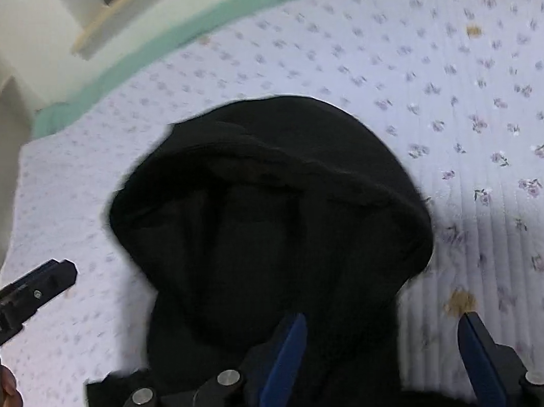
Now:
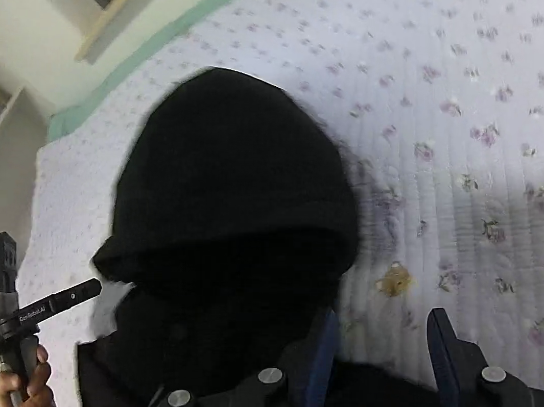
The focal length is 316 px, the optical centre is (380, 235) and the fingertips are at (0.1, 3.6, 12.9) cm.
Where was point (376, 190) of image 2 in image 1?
[440, 226]
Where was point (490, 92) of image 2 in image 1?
[529, 146]
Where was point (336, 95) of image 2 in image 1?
[390, 133]
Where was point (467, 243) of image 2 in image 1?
[519, 273]
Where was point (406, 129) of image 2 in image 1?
[464, 175]
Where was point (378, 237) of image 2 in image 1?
[442, 266]
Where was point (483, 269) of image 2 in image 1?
[532, 293]
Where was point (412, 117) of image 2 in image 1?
[468, 164]
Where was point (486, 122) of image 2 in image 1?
[529, 174]
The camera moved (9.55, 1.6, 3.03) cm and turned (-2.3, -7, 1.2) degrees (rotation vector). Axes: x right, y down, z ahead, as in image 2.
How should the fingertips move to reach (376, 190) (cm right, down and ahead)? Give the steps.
In image 1: (440, 226)
Lens distortion: small
Without the rotation = (440, 226) rotated by (2.3, 7, -1.2) degrees = (481, 211)
Disparity in x = 481 - 376 = 105 px
Pixels from centre = 481 - 380 = 101 px
Depth = (focal length · move right - pixels from centre · move ahead) / disparity = (316 · 9.55 - 101 · 3.03) / 105 = (3017.8 - 306.03) / 105 = 2711.77 / 105 = 25.8 cm
Right of the camera = (x - centre x) · depth / focal length = (376 - 380) · 25.8 / 316 = -0.3 cm
Down from the camera = (y - centre y) · depth / focal length = (190 - 235) · 25.8 / 316 = -3.7 cm
From the fingertips = (right, down, depth) - fingertips = (-0.3, -3.7, 25.8) - (0.1, 3.6, 12.9) = (-0.4, -7.3, 12.9) cm
Between the fingers? no
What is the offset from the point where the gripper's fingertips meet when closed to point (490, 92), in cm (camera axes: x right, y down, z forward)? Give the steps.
In image 1: (529, 146)
Lens distortion: too large to triangulate
Estimated depth ≈ 24.4 cm
Right of the camera ≈ 9.6 cm
Down from the camera ≈ -12.6 cm
From the fingertips = (right, down, depth) - fingertips = (9.6, -12.6, 24.4) - (0.1, 3.6, 12.9) = (9.5, -16.2, 11.5) cm
Between the fingers? no
